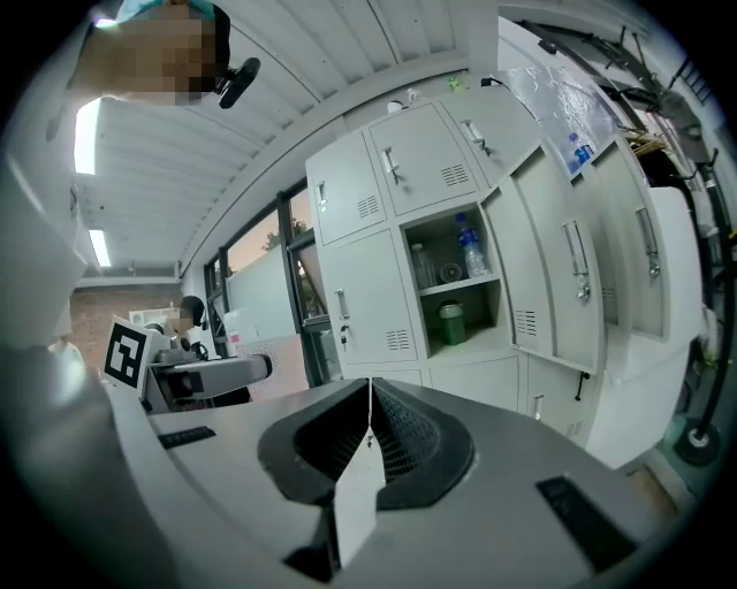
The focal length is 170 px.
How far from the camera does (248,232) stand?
2.105 metres

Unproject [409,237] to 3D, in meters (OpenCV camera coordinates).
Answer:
(0.148, -0.214, 0.632)

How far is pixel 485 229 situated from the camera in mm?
487

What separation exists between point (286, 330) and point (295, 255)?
81.3 cm

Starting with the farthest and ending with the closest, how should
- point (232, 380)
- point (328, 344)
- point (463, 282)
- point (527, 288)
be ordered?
point (328, 344)
point (463, 282)
point (527, 288)
point (232, 380)

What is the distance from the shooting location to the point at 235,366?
126 millimetres

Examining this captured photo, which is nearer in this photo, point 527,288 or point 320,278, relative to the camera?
point 527,288

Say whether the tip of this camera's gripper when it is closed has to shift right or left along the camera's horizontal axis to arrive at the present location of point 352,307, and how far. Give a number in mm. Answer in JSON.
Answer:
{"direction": "left", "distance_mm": 51}

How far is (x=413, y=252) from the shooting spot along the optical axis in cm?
64.7

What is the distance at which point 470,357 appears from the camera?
1.453ft

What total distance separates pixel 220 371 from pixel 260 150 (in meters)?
2.183

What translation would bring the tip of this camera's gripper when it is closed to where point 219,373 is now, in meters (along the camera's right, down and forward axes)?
(-0.126, 0.017, 0.011)

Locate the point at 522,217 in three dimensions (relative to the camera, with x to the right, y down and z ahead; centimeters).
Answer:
(32.3, -16.2, 28.3)

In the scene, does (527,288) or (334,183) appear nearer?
(527,288)

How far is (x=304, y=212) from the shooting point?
1658mm

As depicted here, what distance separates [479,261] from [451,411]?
58.8 cm

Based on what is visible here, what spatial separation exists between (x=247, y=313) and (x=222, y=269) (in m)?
1.836

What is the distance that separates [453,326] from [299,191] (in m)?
1.973

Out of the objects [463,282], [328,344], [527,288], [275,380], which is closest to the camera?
[275,380]

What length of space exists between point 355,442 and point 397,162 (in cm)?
67.8

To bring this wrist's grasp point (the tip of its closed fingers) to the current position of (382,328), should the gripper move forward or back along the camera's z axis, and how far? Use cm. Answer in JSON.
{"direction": "forward", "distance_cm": 44.1}

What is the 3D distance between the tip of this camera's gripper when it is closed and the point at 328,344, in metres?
1.783

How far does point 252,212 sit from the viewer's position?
1.874 metres

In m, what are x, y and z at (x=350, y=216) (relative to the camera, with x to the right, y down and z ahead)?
(-0.068, -0.270, 0.576)

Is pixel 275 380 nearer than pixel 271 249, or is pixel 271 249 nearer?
pixel 275 380

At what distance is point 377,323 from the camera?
0.555 meters

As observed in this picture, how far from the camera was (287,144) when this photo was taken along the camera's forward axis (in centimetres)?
123.0
